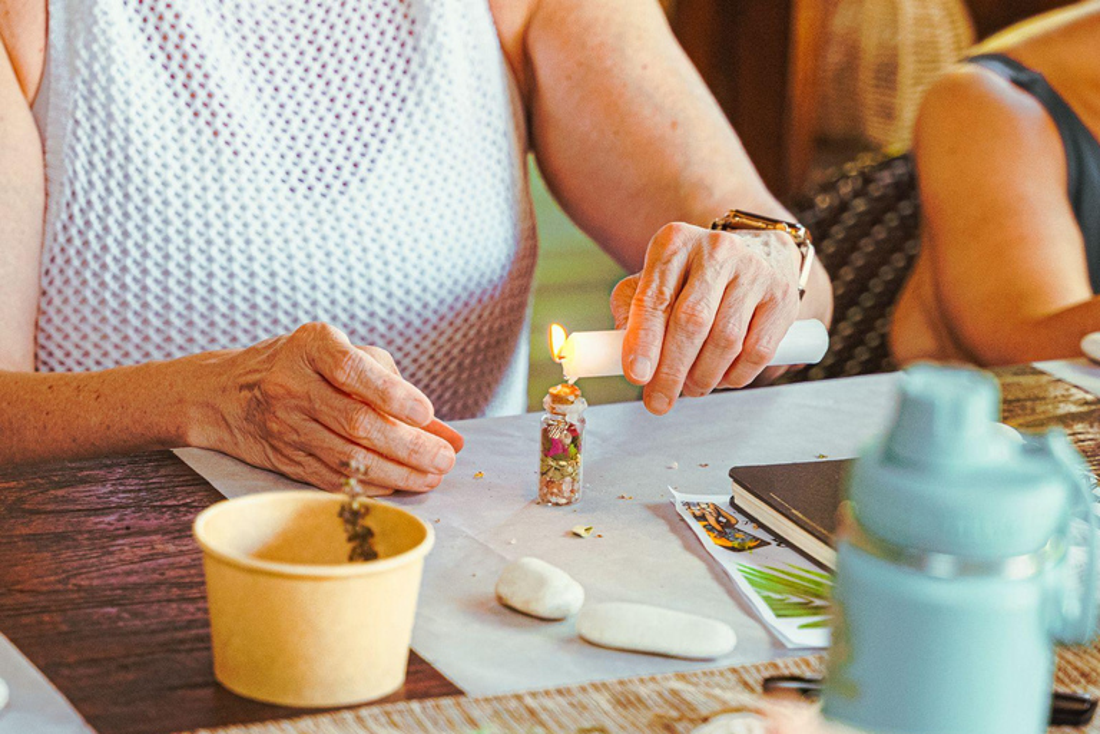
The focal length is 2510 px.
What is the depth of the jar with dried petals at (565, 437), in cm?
127.7
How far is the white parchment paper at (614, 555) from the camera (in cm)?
126.0
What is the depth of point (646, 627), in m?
1.11
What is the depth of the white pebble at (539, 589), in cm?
113.8
